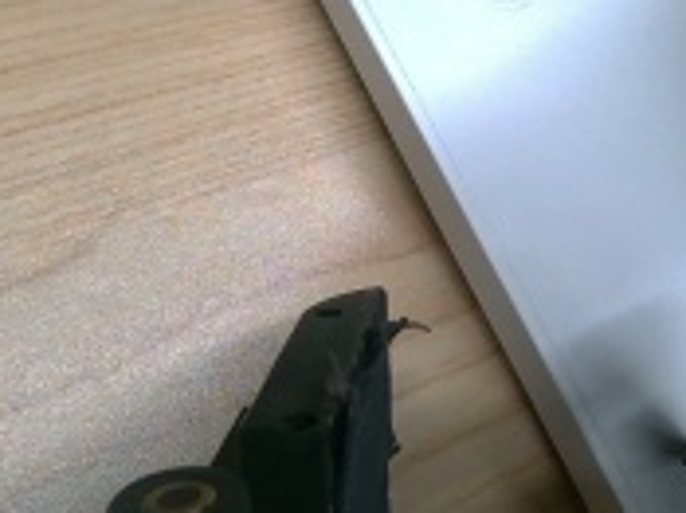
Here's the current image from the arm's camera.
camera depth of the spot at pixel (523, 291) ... 10 cm
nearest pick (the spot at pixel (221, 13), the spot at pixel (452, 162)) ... The spot at pixel (452, 162)
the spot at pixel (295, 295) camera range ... 12 cm
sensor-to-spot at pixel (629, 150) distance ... 13 cm
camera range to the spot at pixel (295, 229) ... 12 cm
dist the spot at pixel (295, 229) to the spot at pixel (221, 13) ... 4 cm
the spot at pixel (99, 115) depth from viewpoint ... 13 cm
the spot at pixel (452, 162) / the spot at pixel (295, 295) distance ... 3 cm
